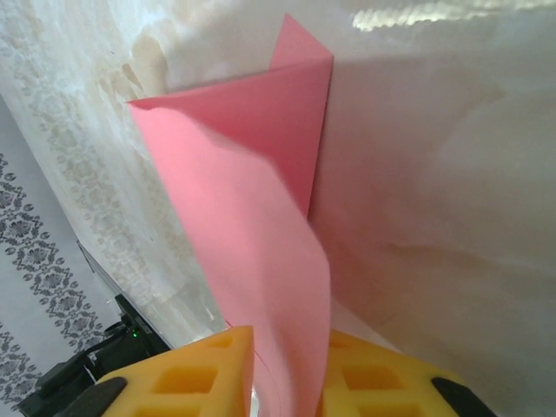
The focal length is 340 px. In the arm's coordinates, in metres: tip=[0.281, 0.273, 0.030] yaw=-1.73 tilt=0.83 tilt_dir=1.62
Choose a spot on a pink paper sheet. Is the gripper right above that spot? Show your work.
Pink paper sheet: pixel (232, 145)
Spot straight below the gripper: (327, 302)
Gap right in the image ≈ -0.021 m
Gap up in the image ≈ 0.048 m
Image right, in the arm's axes = (cos(yaw), sin(yaw)) = (cos(-1.73), sin(-1.73)) = (-0.159, -0.987)
Image up, in the arm's axes = (-sin(yaw), cos(yaw)) = (0.987, -0.159)
Move = gap right × image right + gap up × image up = -0.021 × (-0.159, -0.987) + 0.048 × (0.987, -0.159) = (0.051, 0.013) m
New position = tip + move = (0.281, 0.273) + (0.051, 0.013) = (0.332, 0.286) m
Length of the move = √(0.051² + 0.013²) = 0.053 m
Lined up (within 0.02 m)? 0.053 ≥ 0.02, so no
